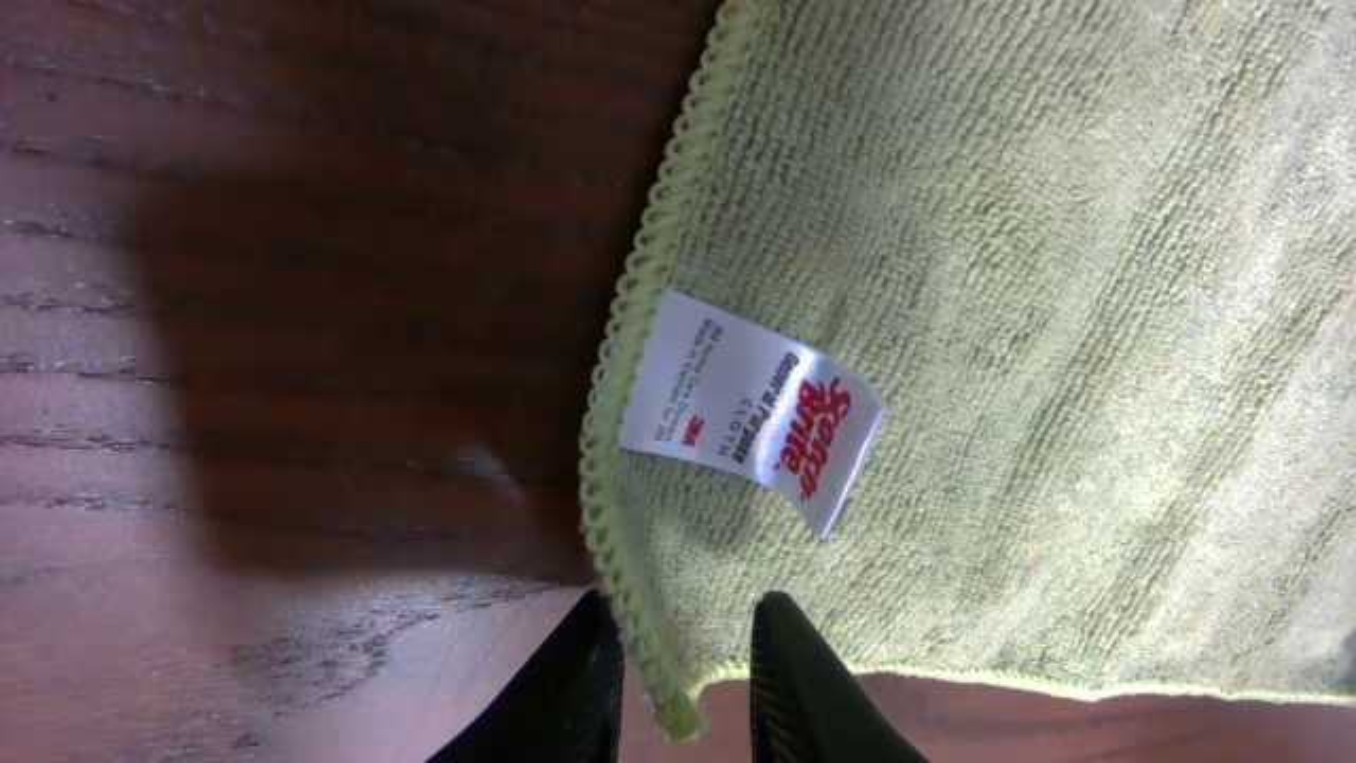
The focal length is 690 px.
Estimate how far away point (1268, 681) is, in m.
0.215
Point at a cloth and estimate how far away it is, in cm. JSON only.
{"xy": [1009, 193], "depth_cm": 10.5}
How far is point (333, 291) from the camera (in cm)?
7.6
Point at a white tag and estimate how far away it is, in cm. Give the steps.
Location: (746, 405)
Edges: (723, 468), (782, 337)
Apparent size = sqrt((782 - 723)**2 + (468 - 337)**2) = 144 px
True size ~ 2.1 cm
Distance from the camera = focal length * true size / apparent size = 690 * 2.1 / 144 = 10.1 cm
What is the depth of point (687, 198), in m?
0.086
